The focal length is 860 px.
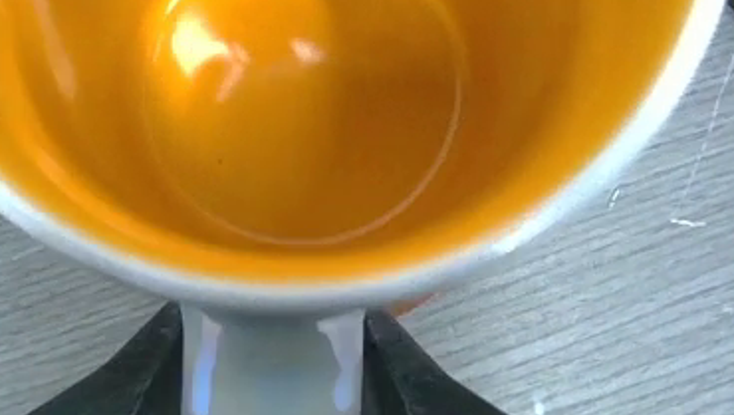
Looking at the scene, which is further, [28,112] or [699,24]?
[28,112]

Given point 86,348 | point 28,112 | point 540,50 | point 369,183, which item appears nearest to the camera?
point 28,112

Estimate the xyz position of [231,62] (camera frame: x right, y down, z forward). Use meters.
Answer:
(-0.024, -0.026, 0.151)

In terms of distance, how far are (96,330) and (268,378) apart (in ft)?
0.351

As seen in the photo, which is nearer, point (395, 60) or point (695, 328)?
point (395, 60)

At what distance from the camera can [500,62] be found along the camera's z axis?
139mm

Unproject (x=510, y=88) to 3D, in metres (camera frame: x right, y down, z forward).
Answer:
(0.022, -0.018, 0.134)

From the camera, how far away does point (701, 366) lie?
0.211 meters

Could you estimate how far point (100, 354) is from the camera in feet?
0.660

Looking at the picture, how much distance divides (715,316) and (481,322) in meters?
0.056

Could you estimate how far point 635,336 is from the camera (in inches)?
8.29

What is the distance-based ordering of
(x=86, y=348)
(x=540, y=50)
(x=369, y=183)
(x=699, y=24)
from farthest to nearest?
1. (x=86, y=348)
2. (x=369, y=183)
3. (x=540, y=50)
4. (x=699, y=24)

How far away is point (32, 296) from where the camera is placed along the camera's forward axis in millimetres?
201

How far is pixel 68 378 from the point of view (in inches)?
7.89

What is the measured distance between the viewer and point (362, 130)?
0.152 m

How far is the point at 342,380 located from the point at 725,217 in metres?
0.137

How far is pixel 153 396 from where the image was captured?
0.337ft

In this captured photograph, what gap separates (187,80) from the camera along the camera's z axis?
149mm

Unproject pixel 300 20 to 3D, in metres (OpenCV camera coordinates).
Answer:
(-0.012, -0.033, 0.153)

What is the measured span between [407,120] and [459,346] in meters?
0.075

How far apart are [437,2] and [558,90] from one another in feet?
0.155

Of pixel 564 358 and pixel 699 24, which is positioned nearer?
pixel 699 24

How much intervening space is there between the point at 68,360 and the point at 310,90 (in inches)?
3.83
